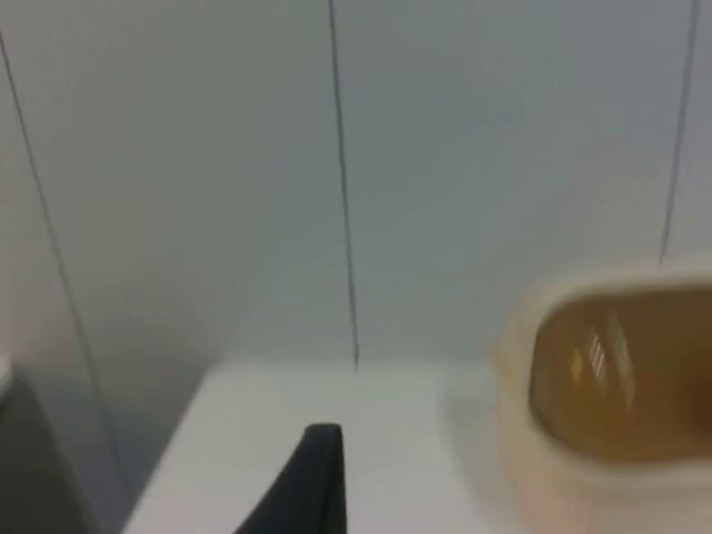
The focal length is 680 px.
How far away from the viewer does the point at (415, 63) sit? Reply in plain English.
The depth of the point at (415, 63) is 75.8 cm.

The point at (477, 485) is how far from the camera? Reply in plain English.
In this image, the depth of the point at (477, 485) is roughly 72.3 cm.

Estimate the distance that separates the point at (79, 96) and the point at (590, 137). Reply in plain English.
The estimated distance from the point at (590, 137) to the point at (79, 96) is 59.1 cm.

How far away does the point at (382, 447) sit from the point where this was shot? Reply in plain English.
Seen from the camera, the point at (382, 447) lies at a depth of 78.4 cm.

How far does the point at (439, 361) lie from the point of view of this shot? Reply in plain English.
Looking through the camera, the point at (439, 361) is about 95.2 cm away.

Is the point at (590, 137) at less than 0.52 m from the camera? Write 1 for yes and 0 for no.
0

